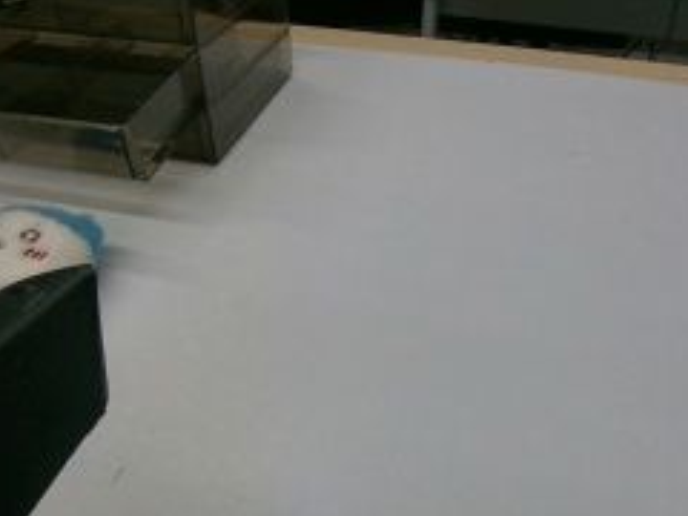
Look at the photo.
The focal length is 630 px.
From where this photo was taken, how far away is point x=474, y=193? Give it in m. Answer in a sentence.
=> From the look of it, point x=474, y=193 is 0.332 m from the camera.
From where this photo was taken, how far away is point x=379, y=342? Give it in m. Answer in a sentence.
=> From the look of it, point x=379, y=342 is 0.252 m from the camera.
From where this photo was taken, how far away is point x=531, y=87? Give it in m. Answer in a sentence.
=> From the look of it, point x=531, y=87 is 0.430 m from the camera.
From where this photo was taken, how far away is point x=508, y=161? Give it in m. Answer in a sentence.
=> From the look of it, point x=508, y=161 is 0.357 m from the camera.
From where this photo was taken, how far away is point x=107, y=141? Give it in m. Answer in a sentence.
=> From the look of it, point x=107, y=141 is 0.277 m from the camera.
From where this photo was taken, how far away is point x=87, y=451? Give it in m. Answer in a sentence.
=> From the look of it, point x=87, y=451 is 0.215 m from the camera.
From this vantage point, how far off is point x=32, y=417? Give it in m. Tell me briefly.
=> Point x=32, y=417 appears at a camera distance of 0.073 m.
